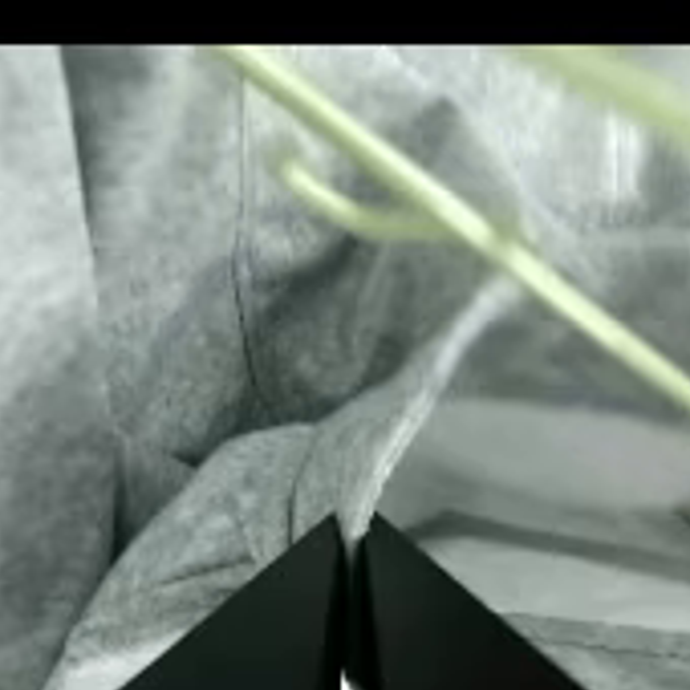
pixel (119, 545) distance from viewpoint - 25.8 cm
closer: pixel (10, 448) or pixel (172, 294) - Pixel (10, 448)
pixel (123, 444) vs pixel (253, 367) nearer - Pixel (123, 444)
